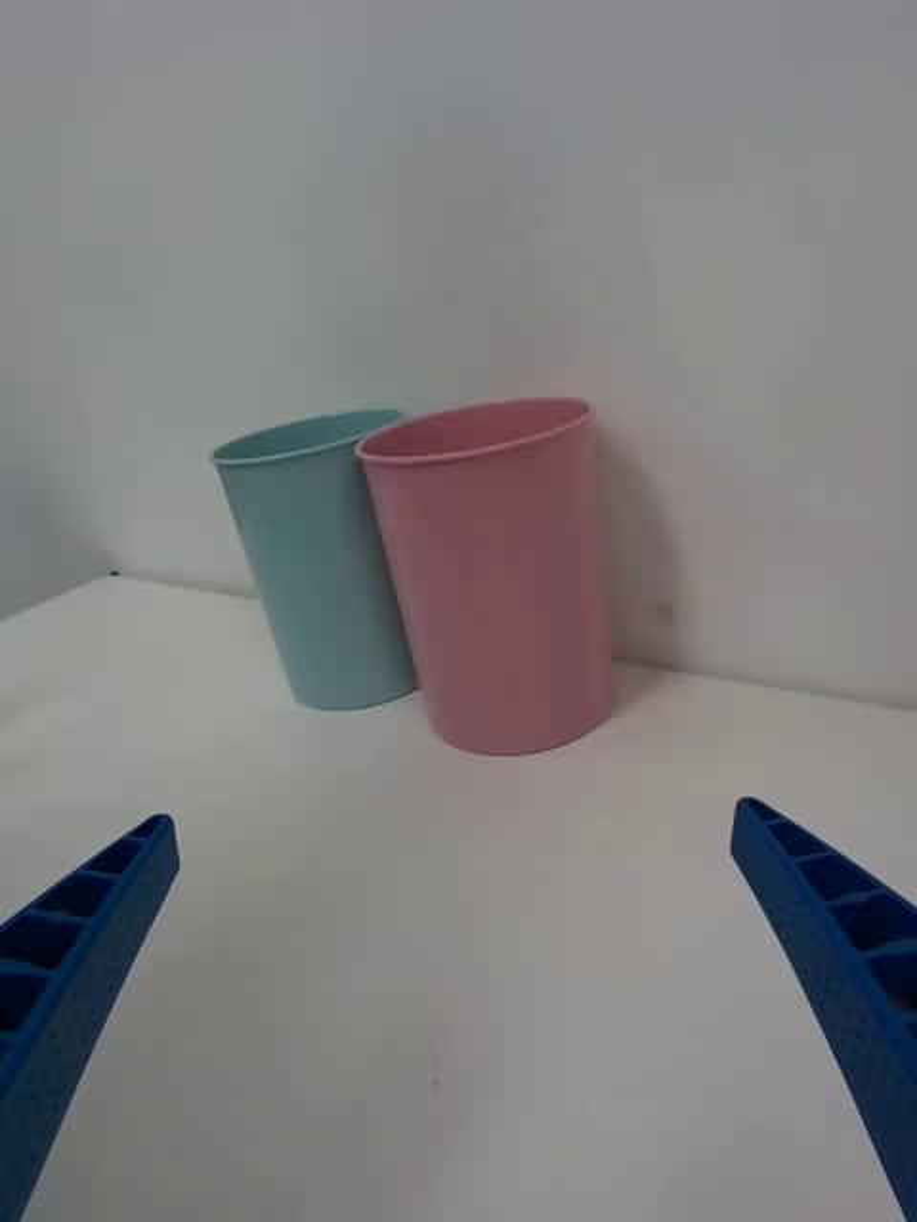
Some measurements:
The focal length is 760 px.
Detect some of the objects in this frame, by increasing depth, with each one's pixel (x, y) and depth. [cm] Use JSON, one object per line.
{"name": "pink plastic cup", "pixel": [490, 514], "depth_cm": 45.9}
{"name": "light blue plastic cup", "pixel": [298, 497], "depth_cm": 55.4}

